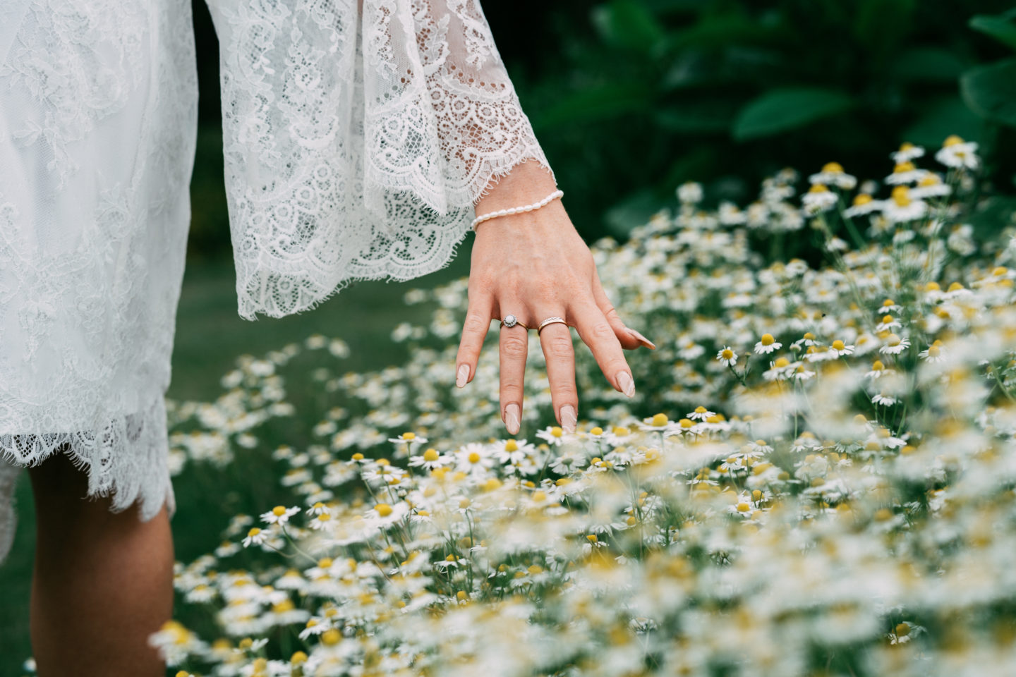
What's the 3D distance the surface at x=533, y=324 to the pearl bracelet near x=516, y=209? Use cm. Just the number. 7
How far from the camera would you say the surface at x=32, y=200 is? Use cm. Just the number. 82
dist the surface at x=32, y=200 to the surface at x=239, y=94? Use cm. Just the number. 14
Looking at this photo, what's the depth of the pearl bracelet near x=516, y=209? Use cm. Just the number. 83
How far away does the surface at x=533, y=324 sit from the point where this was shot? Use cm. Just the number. 82
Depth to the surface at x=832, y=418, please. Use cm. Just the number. 77
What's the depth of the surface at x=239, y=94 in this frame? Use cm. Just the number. 86
